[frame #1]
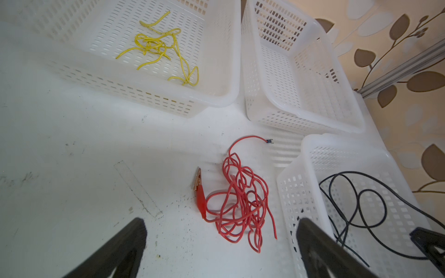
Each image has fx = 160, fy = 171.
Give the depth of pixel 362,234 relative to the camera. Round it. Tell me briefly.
The photo places pixel 362,234 at a depth of 32 cm.
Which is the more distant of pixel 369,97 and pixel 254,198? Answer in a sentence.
Checking pixel 369,97 against pixel 254,198, the farther from the camera turns out to be pixel 369,97.
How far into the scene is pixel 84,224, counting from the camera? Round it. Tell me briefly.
Measured from the camera, pixel 84,224 is 17 cm away.
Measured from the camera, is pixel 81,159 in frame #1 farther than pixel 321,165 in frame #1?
No.
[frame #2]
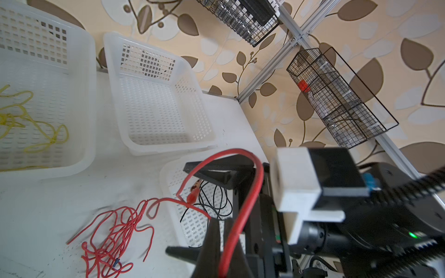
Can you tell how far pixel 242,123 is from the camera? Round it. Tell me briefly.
The depth at pixel 242,123 is 82 cm.
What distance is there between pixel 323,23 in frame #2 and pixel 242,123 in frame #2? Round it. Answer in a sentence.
A string stretched from pixel 323,23 in frame #2 to pixel 242,123 in frame #2 would measure 52 cm.
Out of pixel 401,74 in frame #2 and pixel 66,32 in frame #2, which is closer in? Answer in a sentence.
Measured from the camera, the closer of pixel 401,74 in frame #2 and pixel 66,32 in frame #2 is pixel 66,32 in frame #2.
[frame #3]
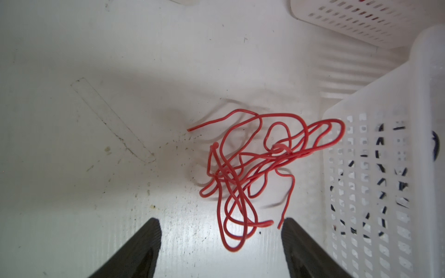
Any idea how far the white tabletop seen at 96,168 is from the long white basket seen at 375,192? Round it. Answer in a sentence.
The vector from the white tabletop seen at 96,168 to the long white basket seen at 375,192 has a length of 24 cm.
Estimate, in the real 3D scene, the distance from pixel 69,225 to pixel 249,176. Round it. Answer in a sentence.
The actual distance between pixel 69,225 and pixel 249,176 is close to 17 cm.
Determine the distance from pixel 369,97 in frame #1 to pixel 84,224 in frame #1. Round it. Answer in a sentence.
The real-world distance between pixel 369,97 in frame #1 and pixel 84,224 in frame #1 is approximately 100 cm.
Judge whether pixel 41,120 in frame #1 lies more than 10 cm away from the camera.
Yes.
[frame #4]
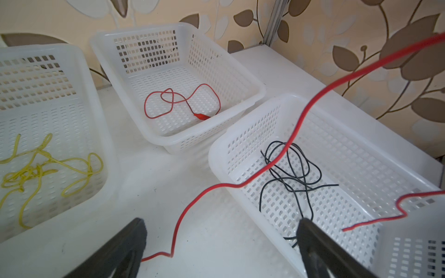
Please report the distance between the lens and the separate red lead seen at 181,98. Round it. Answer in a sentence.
The camera is separated from the separate red lead seen at 181,98 by 42 cm.
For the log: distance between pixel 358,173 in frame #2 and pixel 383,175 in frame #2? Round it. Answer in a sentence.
As the crow flies, pixel 358,173 in frame #2 to pixel 383,175 in frame #2 is 8 cm.
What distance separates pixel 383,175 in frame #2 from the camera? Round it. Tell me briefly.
Pixel 383,175 in frame #2 is at a depth of 13 cm.
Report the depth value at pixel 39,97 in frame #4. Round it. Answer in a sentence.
The distance from the camera to pixel 39,97 in frame #4 is 33 cm.
